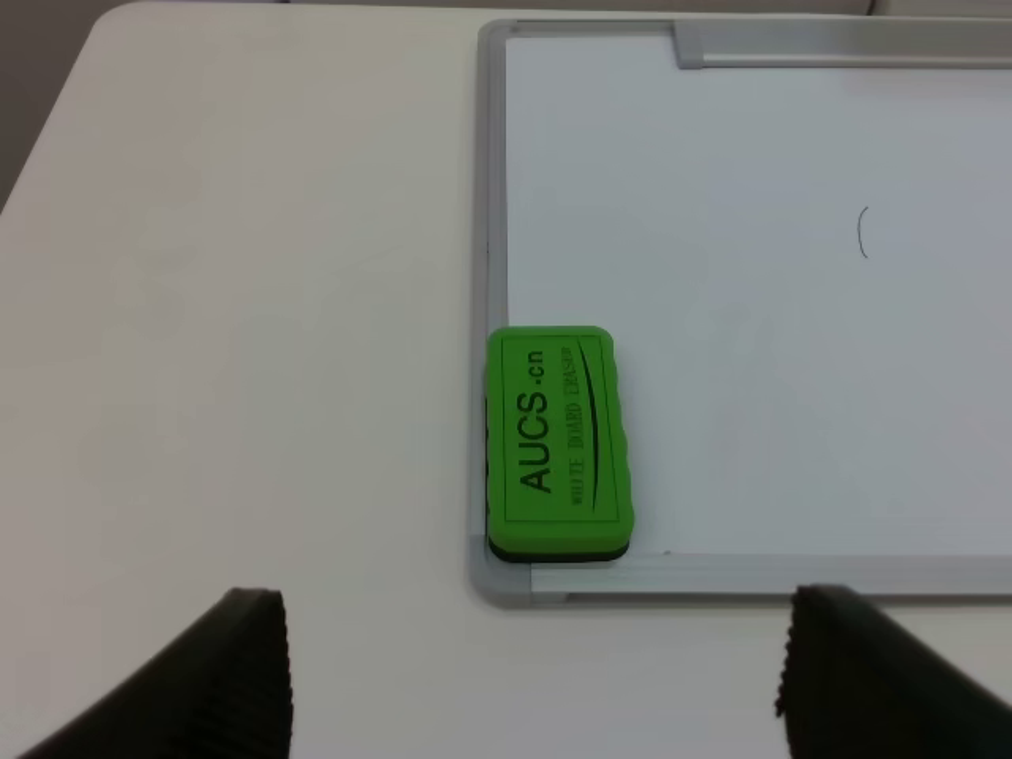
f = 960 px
### Not the length, the width: how wide is the eraser?
~2.2 in.

